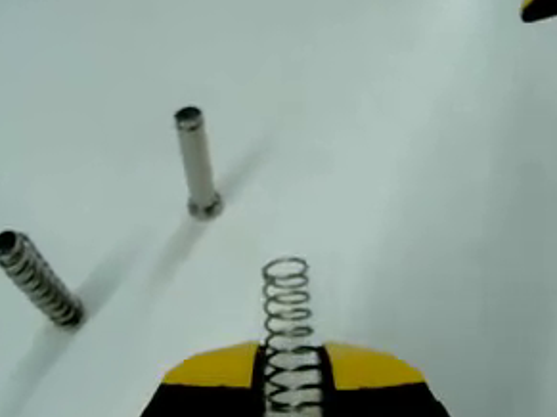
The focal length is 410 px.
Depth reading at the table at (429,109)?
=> about 248 mm
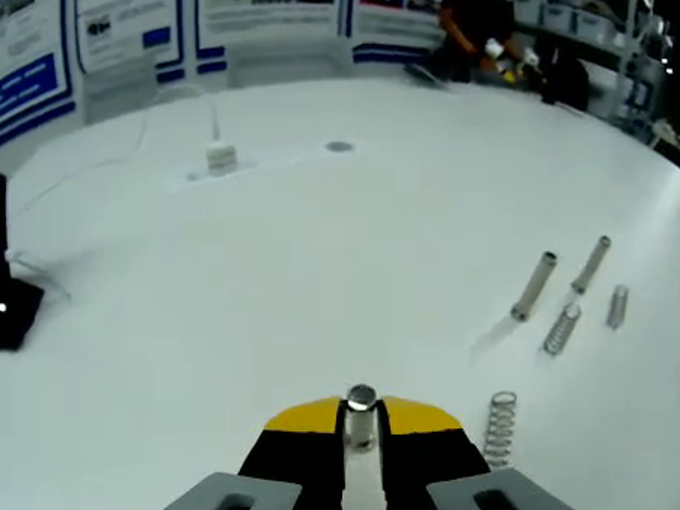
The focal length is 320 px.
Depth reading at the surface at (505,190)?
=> about 370 mm
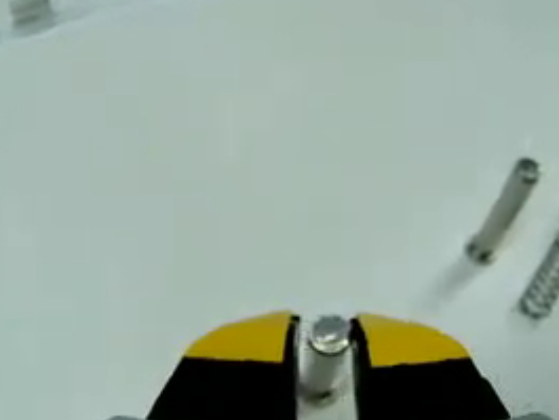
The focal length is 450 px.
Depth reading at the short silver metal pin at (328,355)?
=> about 119 mm
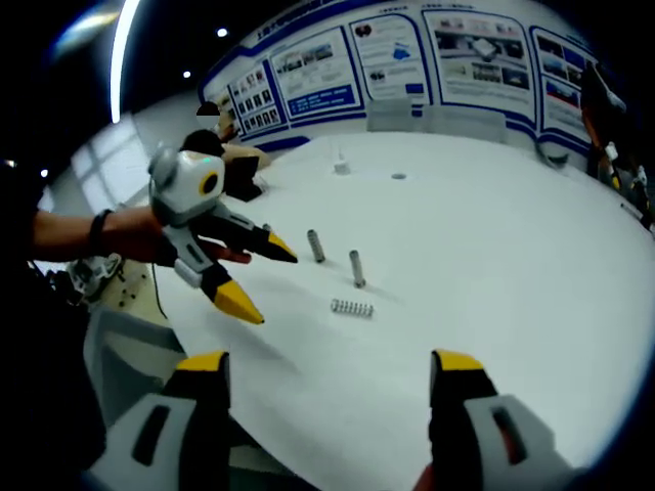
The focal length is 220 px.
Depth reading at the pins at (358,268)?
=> about 269 mm
